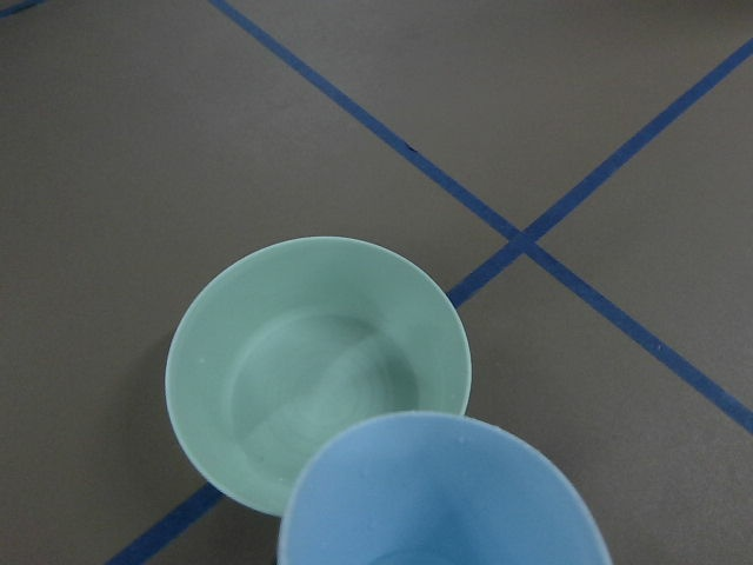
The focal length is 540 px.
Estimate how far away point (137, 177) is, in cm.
32.5
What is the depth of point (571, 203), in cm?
32.3
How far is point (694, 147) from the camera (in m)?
0.350
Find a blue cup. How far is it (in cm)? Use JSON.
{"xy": [412, 487], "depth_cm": 15.9}
